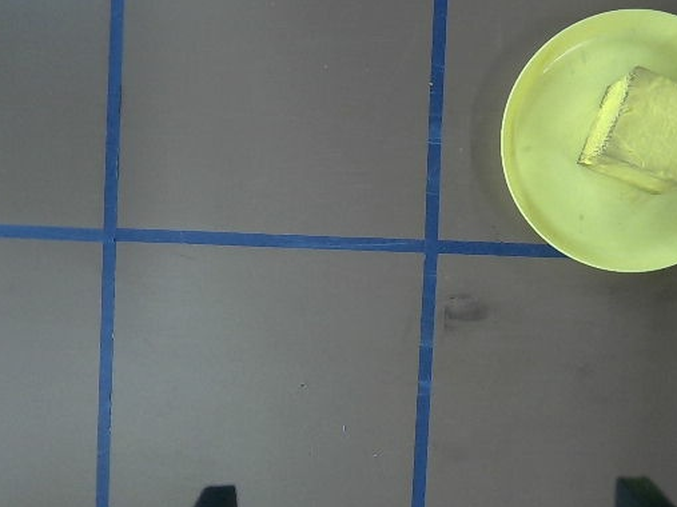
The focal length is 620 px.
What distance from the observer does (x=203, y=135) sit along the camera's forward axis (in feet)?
1.548

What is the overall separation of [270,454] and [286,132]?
244 millimetres

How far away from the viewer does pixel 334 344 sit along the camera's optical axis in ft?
1.528

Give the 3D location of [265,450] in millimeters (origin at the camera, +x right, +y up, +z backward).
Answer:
(-56, -150, -473)

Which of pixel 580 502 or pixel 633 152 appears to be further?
pixel 580 502

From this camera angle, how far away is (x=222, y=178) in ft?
1.545

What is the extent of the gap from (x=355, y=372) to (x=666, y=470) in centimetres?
24.4

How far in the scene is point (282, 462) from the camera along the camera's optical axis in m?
0.472

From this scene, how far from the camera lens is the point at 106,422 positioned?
48.4 centimetres

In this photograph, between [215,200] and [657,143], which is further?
[215,200]

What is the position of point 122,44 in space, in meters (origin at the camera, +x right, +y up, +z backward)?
(-0.162, 0.157, -0.476)

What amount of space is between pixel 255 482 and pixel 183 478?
0.056 m

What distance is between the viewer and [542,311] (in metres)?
0.450

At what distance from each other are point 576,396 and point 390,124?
0.246 meters

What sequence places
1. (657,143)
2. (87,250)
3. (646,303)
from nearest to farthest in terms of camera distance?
(657,143) < (646,303) < (87,250)

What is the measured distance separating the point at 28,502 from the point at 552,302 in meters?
0.432

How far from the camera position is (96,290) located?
19.00 inches

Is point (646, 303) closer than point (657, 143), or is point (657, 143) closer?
point (657, 143)

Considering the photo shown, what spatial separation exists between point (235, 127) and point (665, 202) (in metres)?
0.321

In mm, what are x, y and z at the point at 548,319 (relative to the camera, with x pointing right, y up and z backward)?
(156, -49, -450)

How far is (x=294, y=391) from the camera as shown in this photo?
469 millimetres

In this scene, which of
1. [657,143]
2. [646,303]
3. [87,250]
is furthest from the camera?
[87,250]

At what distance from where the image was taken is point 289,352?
469 mm
